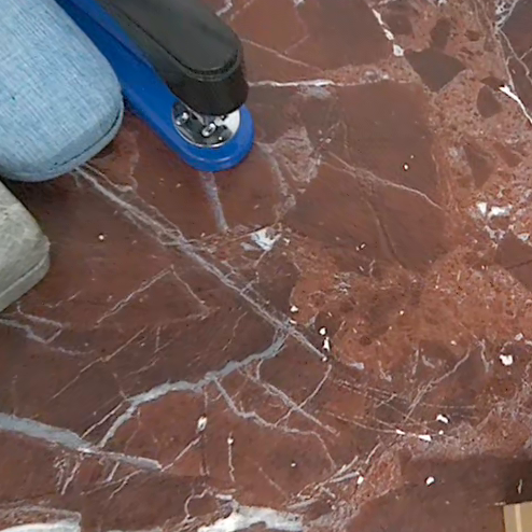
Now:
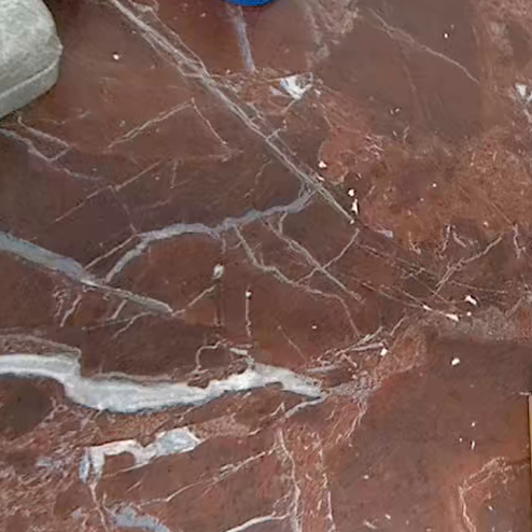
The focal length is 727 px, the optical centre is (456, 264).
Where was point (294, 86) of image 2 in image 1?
[264, 239]
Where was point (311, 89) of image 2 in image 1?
[281, 239]
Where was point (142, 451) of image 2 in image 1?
out of view
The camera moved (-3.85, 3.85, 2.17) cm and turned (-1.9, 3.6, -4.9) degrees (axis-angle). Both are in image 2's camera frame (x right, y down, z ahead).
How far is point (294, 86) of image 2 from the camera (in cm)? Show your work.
Same point in image 1: (264, 239)
Lens distortion: small, but non-square pixels can throw off triangulation
Depth by eye ≈ 29.8 cm
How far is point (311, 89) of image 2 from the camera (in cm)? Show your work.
Same point in image 1: (281, 239)
Lens distortion: small, but non-square pixels can throw off triangulation
Depth by eye ≈ 30.1 cm
